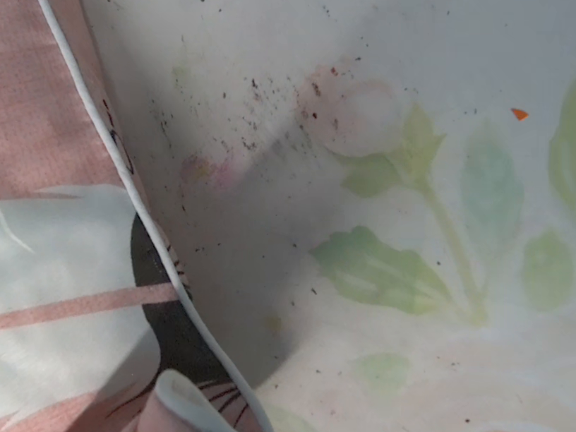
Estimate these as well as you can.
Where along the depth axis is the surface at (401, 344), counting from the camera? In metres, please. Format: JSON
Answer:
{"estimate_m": 0.197}
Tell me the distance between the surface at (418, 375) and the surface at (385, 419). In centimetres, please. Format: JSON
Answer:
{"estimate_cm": 2.1}
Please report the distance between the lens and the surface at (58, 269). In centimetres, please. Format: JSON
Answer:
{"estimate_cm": 13.8}
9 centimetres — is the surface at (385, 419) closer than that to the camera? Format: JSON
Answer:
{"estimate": false}
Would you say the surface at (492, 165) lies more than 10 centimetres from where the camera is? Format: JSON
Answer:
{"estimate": true}
